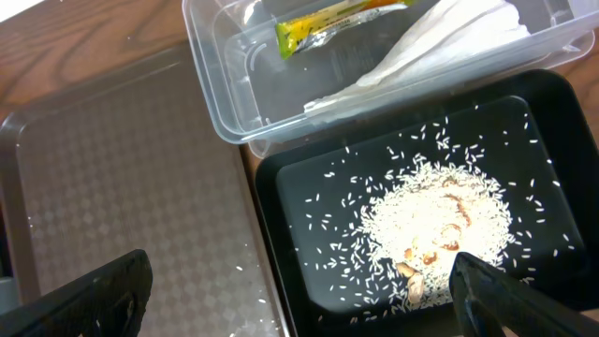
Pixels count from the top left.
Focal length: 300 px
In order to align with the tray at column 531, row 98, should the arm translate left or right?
My answer: right.
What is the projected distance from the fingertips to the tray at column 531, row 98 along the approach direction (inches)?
8.0 inches.
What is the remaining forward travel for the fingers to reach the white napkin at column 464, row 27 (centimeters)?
Roughly 23.1 centimeters.
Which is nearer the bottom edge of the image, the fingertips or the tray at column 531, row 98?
The fingertips are closer to the bottom edge than the tray at column 531, row 98.
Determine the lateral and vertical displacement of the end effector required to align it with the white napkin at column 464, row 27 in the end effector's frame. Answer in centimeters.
Go 15.1 centimeters right and 7.3 centimeters up.
